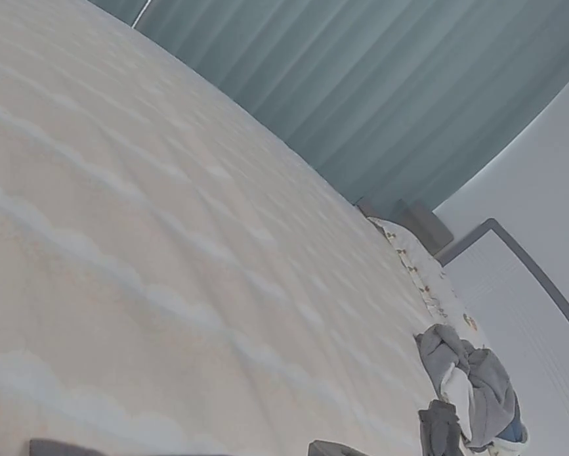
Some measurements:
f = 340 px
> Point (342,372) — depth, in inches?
11.4 in
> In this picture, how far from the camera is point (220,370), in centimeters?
16.9 cm
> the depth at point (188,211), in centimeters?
26.5 cm
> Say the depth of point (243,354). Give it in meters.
0.196 m
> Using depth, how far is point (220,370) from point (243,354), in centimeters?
2.8 cm
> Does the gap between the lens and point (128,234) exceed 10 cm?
yes
